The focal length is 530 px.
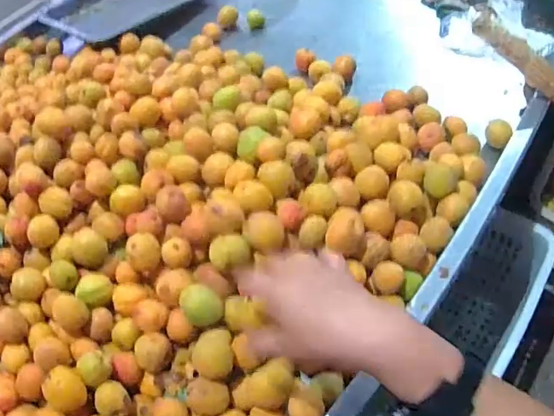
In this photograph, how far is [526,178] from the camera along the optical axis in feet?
2.852

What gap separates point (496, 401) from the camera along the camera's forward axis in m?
0.328

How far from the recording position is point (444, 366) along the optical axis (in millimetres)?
339

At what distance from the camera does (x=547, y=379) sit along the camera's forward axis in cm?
90.4

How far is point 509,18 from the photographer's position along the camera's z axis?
89.2cm

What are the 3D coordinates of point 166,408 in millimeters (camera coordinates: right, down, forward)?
(-108, 203, 493)

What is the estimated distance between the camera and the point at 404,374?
0.336 m

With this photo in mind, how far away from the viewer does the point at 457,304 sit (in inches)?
41.29

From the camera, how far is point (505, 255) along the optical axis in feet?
2.840

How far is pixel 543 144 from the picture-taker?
906 mm
